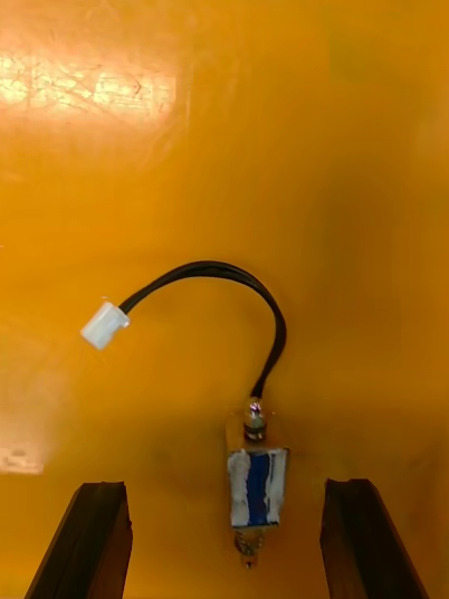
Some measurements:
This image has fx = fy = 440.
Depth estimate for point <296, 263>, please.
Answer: ~10.8 cm.
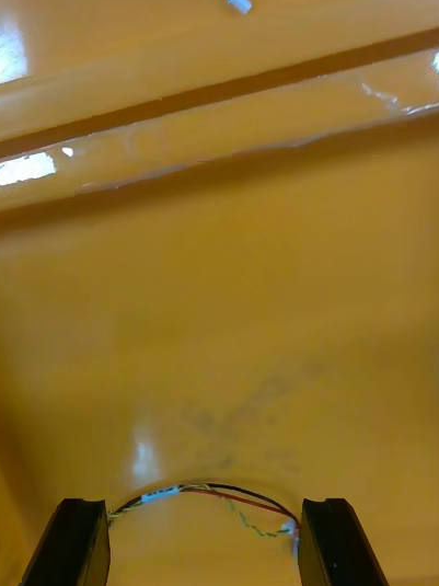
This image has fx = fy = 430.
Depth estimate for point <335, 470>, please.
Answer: ~24.3 cm.
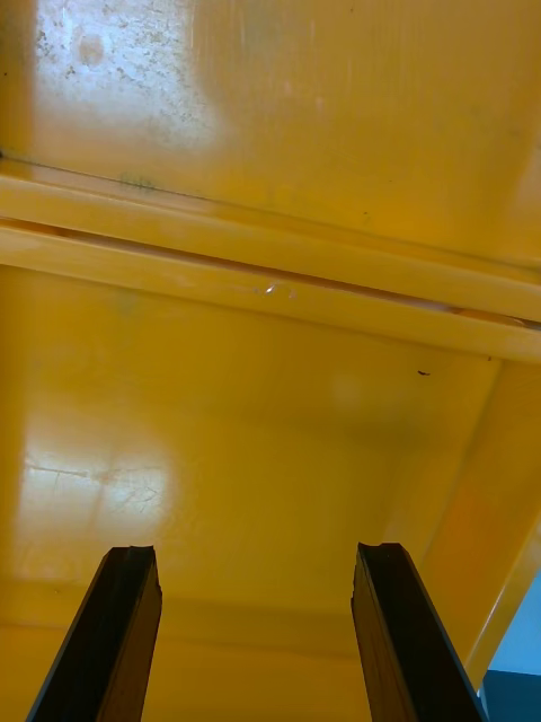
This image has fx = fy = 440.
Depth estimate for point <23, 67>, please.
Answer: ~20.4 cm.
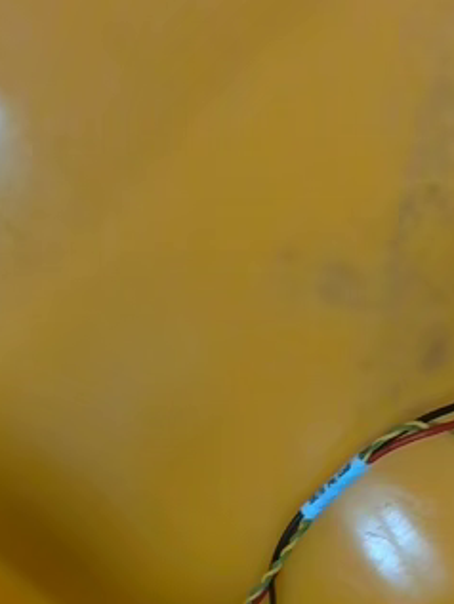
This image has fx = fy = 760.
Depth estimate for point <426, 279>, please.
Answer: ~17.4 cm.
